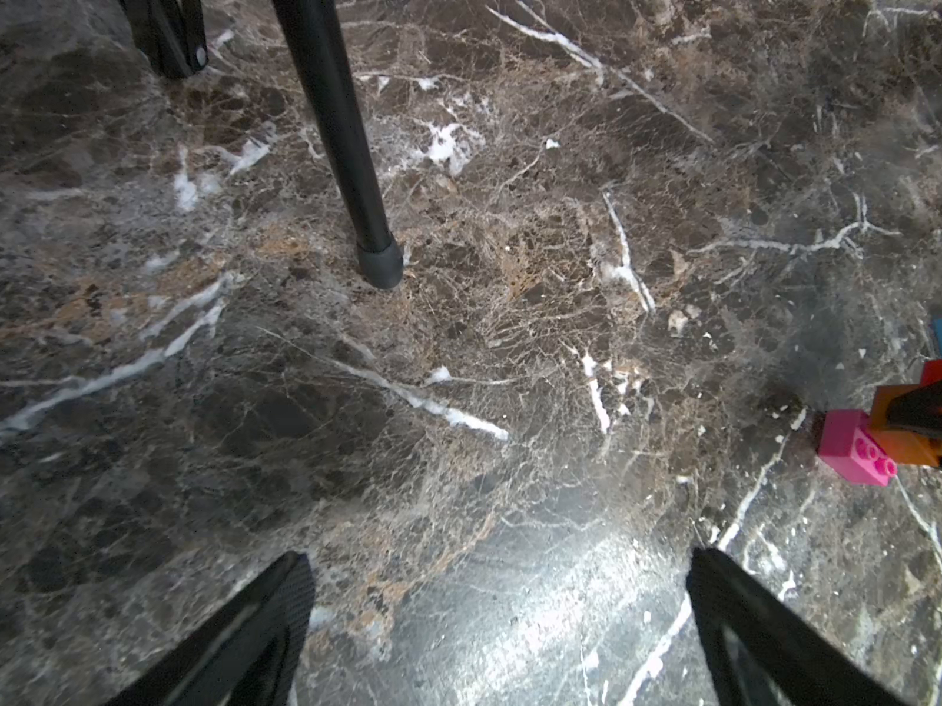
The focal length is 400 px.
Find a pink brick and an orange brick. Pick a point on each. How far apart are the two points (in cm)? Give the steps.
Pink brick: pixel (852, 454), depth: about 23.3 cm
Orange brick: pixel (906, 447), depth: about 22.5 cm
Gap in the image plane: about 2.5 cm
Depth gap = 23.3 - 22.5 = 0.8 cm
Distance = sqrt(gap in the image plane^2 + depth gap^2) = sqrt(2.5^2 + 0.8^2) = 2.6 cm
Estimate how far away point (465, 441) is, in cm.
18.1
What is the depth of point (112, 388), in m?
0.145
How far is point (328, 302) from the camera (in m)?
0.174
